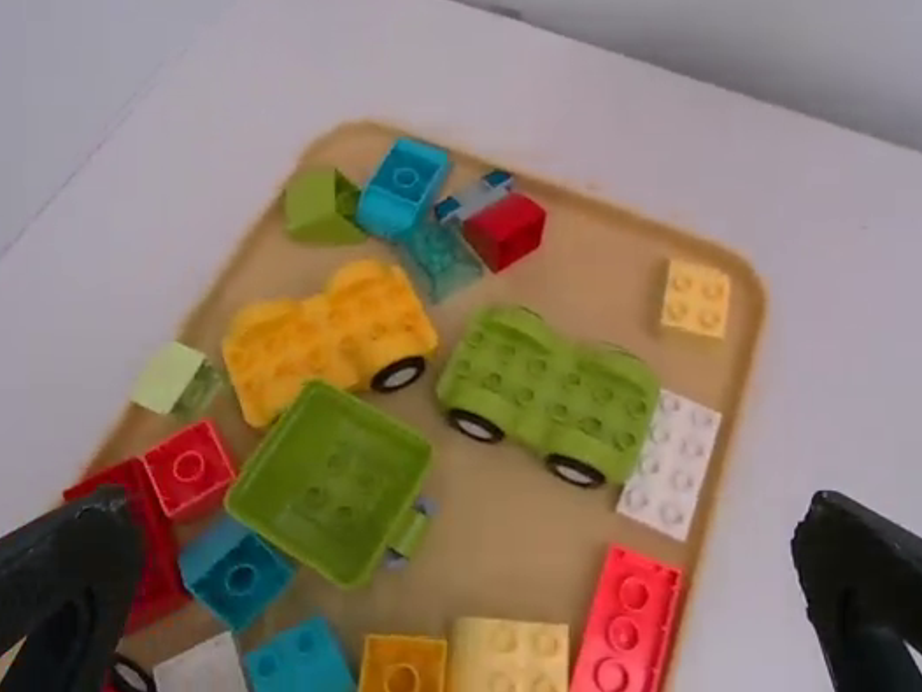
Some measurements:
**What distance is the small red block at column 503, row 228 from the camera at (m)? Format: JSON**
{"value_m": 0.354}

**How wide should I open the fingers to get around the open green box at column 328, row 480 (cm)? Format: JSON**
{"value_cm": 7.9}

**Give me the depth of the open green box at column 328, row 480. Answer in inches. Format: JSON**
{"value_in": 11.8}

